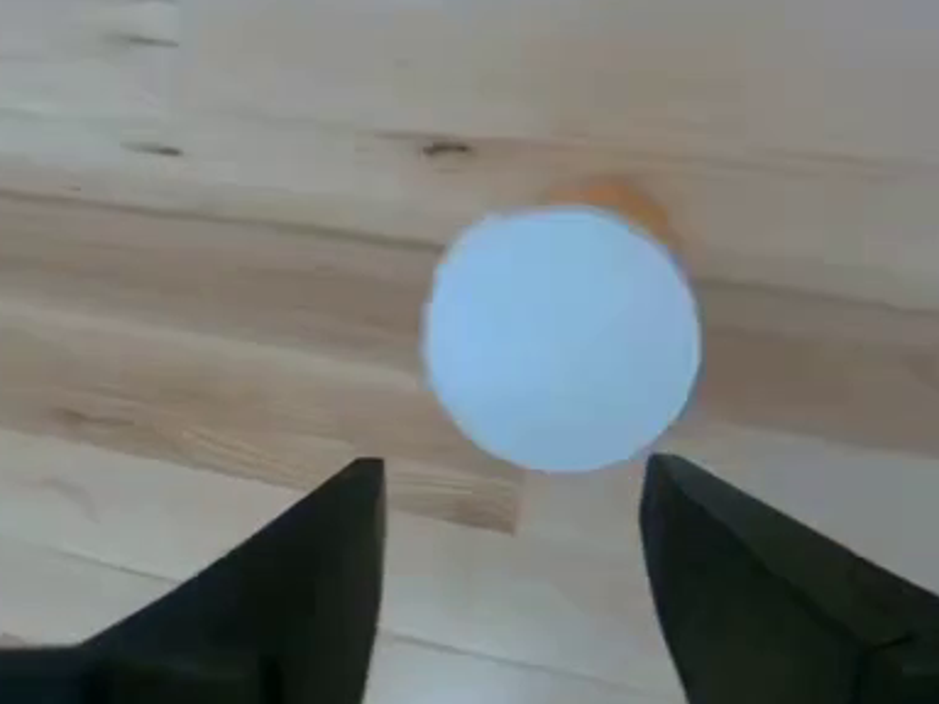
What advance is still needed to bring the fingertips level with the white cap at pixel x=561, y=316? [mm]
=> around 24 mm
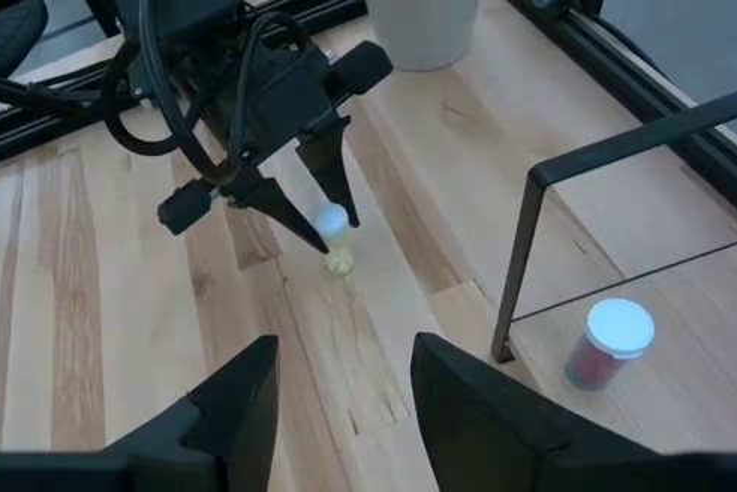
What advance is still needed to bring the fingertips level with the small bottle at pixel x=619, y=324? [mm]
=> around 100 mm
